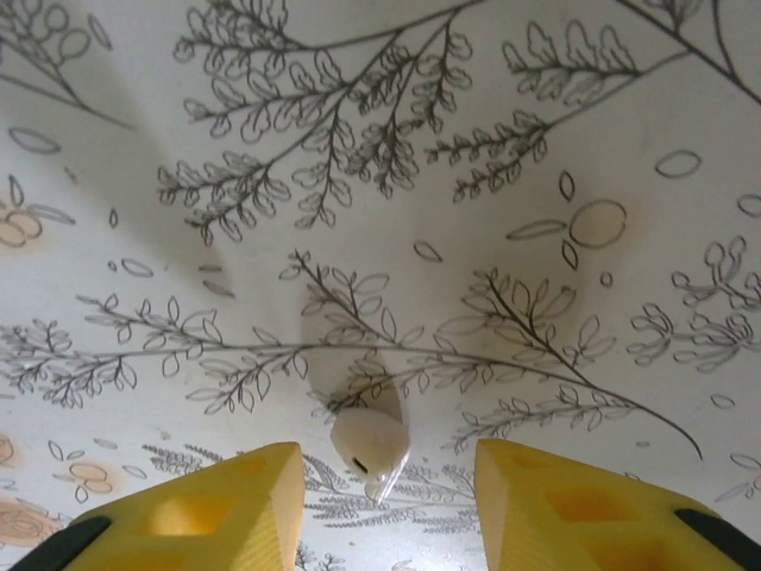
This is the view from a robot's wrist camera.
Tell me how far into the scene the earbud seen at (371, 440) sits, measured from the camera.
0.098 m
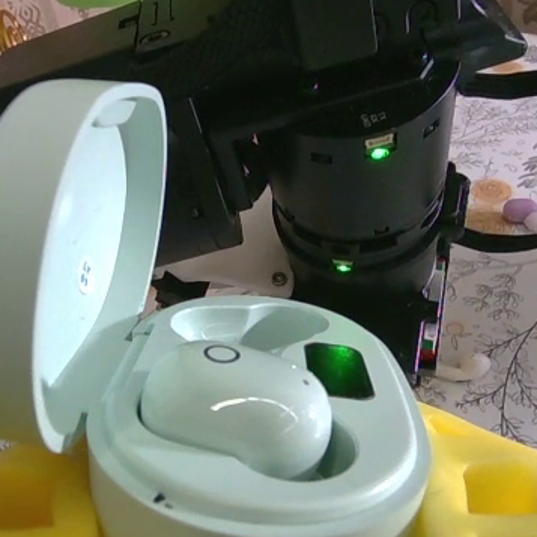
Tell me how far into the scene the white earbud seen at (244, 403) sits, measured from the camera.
0.060 m
